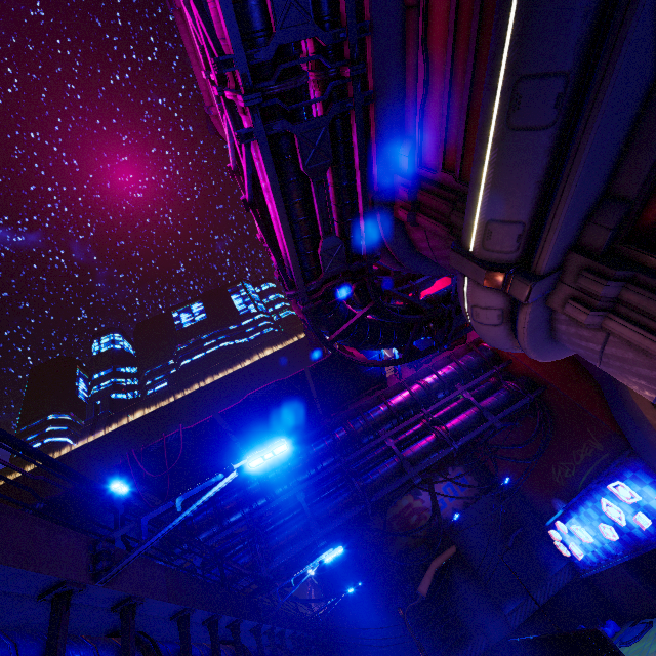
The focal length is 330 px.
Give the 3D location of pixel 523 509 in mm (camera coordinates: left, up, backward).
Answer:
(-13841, -12896, -23250)

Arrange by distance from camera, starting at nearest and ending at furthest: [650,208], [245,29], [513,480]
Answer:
[650,208]
[245,29]
[513,480]

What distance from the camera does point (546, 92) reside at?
13.2 ft

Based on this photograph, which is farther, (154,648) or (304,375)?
(304,375)

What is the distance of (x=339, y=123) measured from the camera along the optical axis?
285 inches

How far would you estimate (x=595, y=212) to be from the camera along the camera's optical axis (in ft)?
16.1

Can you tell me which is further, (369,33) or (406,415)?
(406,415)

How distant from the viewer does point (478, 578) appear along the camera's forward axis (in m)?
21.0

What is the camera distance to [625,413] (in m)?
13.5

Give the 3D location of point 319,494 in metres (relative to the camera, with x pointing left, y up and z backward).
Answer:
(0.43, -8.24, -16.22)

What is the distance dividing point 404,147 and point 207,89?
19401 millimetres

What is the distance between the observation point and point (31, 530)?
415cm

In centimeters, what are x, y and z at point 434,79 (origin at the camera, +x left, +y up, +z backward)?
(-217, 509, -671)

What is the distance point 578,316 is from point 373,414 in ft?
44.1

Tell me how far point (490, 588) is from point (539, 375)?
14.3 meters

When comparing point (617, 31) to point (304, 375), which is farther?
point (304, 375)

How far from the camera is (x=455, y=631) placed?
781 inches

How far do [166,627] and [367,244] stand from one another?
10101 millimetres

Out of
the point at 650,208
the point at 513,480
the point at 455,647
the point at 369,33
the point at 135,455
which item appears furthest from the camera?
the point at 513,480

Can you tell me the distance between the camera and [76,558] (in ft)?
15.2

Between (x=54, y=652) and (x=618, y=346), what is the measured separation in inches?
357

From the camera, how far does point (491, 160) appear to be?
489 centimetres

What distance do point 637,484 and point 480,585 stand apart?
12366 millimetres
